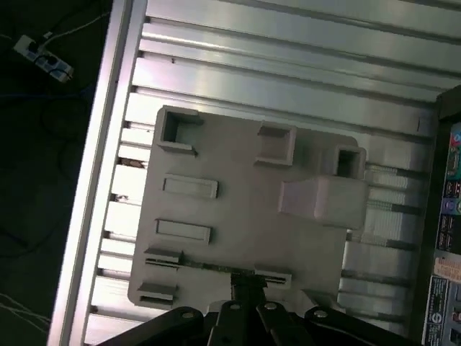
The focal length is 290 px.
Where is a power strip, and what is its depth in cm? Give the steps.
Pixel: (61, 71)
Edge pixels: (18, 41), (70, 77)
Apparent size = √((70 - 18)² + (77 - 41)²) = 63 px
Actual size ≈ 23.7 cm
Distance from the camera = focal length × actual size / apparent size = 290 × 23.7 / 63 = 109.1 cm
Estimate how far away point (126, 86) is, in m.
0.308
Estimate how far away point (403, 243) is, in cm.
30.9
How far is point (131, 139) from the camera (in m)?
0.306
